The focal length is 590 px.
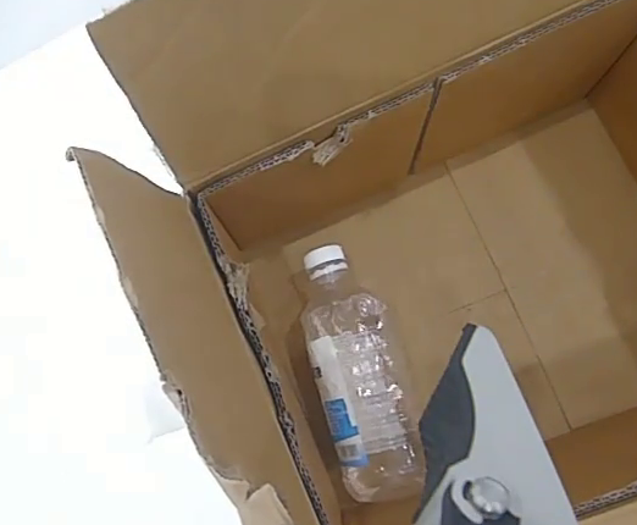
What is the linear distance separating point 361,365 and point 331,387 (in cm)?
2.6

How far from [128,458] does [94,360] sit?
90mm

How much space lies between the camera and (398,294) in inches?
19.09

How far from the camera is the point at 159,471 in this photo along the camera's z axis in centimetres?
46.2

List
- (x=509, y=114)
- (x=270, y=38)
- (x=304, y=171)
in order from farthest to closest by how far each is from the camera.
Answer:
(x=509, y=114) → (x=304, y=171) → (x=270, y=38)

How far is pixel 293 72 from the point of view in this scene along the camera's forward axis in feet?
1.023

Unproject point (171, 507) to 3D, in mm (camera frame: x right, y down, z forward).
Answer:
(-116, 202, 456)

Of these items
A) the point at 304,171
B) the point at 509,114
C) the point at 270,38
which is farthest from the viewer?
the point at 509,114

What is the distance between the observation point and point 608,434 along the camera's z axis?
16.08 inches

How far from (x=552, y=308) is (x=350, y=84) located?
0.248 metres

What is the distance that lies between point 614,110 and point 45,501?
0.542 m

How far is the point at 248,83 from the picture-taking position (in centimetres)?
30.2

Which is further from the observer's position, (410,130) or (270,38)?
(410,130)

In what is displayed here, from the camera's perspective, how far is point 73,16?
1230mm

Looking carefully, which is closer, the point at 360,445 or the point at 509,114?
the point at 360,445

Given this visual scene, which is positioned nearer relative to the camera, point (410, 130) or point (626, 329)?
point (410, 130)

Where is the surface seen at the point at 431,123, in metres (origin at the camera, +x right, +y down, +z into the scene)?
(0.072, -0.090, 0.418)

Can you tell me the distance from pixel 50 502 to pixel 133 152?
1.062ft

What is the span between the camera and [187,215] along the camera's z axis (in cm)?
34.0

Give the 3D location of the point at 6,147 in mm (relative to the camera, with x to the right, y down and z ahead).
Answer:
(-298, -116, 523)

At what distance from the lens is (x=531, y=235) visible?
1.624ft

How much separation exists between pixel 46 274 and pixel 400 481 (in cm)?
34.2

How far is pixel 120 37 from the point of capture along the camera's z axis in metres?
0.246
